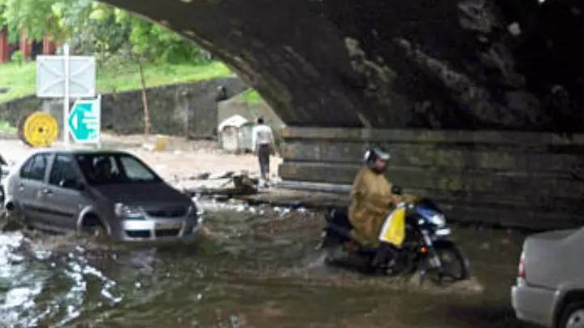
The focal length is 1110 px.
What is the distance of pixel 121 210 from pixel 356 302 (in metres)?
5.19

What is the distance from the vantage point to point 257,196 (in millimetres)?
24978

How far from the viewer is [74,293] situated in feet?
41.2

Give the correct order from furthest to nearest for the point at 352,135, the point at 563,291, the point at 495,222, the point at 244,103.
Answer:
the point at 244,103 → the point at 352,135 → the point at 495,222 → the point at 563,291

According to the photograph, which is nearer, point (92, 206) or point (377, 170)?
point (377, 170)

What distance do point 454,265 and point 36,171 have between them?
26.4ft

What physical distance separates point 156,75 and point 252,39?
2916 centimetres

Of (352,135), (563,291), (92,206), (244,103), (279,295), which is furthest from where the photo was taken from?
(244,103)

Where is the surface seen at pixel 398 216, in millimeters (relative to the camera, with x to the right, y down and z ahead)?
(1217, 601, 12794)

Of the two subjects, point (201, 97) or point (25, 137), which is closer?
point (25, 137)

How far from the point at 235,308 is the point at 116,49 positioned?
35.2m

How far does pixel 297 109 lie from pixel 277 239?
7788 millimetres

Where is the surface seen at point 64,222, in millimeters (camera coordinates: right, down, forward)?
(-3511, 895, 17101)

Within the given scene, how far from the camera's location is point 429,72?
67.3 feet

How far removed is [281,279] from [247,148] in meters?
27.2

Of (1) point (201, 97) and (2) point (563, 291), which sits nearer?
(2) point (563, 291)

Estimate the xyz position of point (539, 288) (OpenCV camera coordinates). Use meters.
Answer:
(2.02, 1.02, 9.14)

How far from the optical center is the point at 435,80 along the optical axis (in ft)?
67.7

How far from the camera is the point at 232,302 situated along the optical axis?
476 inches

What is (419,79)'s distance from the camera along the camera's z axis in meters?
21.0

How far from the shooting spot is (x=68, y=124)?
1991 cm

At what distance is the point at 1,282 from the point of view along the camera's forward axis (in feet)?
43.9

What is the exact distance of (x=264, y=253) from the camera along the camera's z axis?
1629 cm
